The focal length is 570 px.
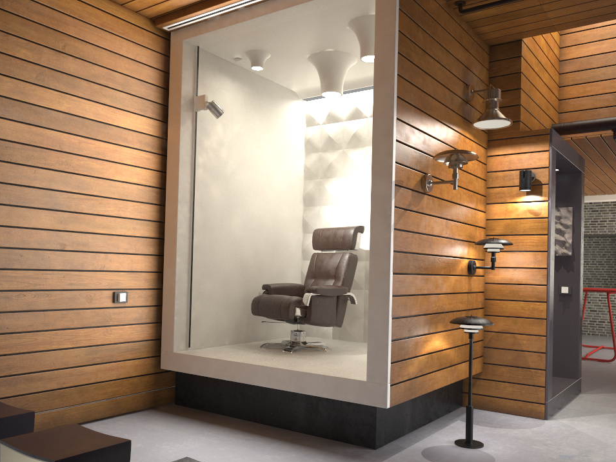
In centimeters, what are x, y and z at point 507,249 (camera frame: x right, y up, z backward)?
(165, -15, -469)

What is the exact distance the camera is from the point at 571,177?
18.6ft

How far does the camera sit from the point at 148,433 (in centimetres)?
380

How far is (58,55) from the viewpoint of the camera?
12.9 feet

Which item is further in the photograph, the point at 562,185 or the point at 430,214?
the point at 562,185

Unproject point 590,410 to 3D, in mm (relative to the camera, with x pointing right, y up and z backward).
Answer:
(2419, -1532, -4801)

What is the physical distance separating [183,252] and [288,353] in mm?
1157

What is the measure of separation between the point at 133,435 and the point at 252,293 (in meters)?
1.78

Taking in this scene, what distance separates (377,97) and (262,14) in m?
1.19

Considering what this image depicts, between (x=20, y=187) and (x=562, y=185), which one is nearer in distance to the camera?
(x=20, y=187)

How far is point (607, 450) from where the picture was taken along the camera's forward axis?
12.0 feet

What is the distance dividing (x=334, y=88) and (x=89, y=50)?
1892 mm

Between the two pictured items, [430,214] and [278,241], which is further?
[278,241]

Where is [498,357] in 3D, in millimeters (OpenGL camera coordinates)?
(1573, -1042, -4664)

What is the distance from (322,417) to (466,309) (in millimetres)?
1457

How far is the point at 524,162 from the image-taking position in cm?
468

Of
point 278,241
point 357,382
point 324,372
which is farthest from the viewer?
point 278,241

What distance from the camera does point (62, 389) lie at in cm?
385

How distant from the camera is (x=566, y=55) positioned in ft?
19.3

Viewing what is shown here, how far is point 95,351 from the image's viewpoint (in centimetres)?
406

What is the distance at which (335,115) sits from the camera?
5.72 m

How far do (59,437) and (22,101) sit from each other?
7.52 ft

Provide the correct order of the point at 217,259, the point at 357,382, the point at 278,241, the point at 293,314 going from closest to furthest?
the point at 357,382
the point at 293,314
the point at 217,259
the point at 278,241
